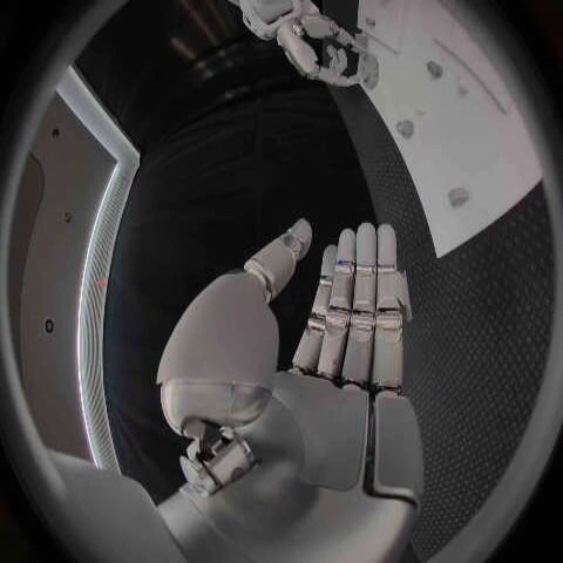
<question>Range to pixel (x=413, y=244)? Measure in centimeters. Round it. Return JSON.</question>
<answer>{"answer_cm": 22}</answer>
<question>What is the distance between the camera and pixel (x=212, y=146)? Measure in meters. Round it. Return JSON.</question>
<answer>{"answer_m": 0.92}</answer>
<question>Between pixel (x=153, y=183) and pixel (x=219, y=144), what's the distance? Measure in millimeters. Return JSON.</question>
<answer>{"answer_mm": 702}</answer>
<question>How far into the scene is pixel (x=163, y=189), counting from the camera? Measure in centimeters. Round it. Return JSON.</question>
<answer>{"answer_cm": 93}</answer>
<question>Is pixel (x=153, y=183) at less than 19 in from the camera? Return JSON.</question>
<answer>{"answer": false}</answer>
